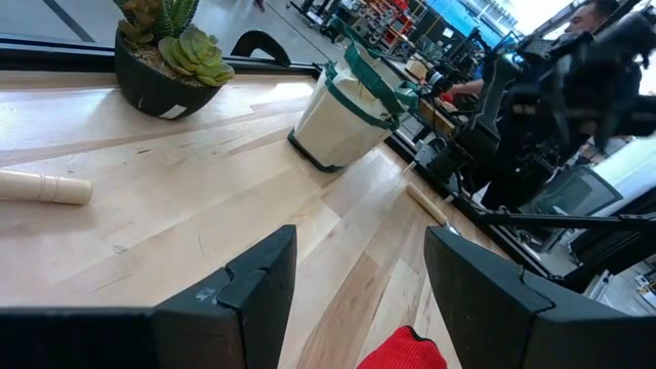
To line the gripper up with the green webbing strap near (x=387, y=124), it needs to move 6.5cm right.
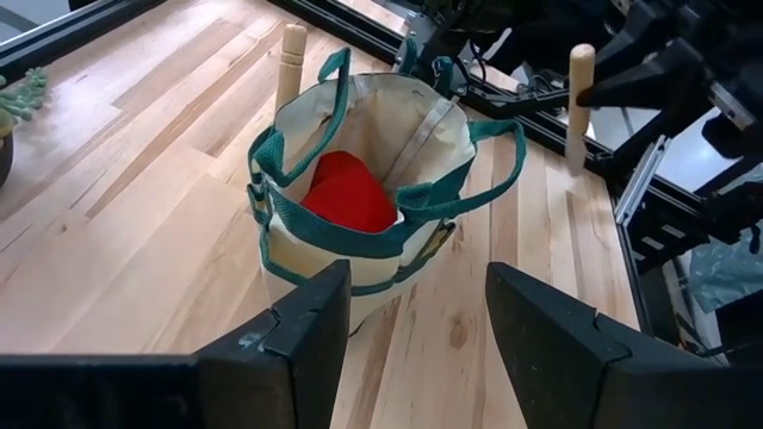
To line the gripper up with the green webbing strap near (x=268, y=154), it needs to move 8.0cm left.
